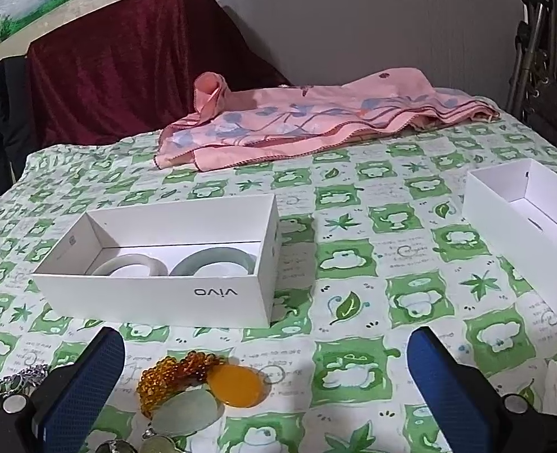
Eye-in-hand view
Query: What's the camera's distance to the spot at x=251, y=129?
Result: Approximately 50.3 centimeters.
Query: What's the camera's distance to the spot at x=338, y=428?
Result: Approximately 14.8 centimeters.
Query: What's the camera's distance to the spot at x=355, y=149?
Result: Approximately 42.0 centimeters.
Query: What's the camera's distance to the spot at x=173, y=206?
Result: Approximately 27.6 centimeters.
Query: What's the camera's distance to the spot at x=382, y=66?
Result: Approximately 72.5 centimeters.
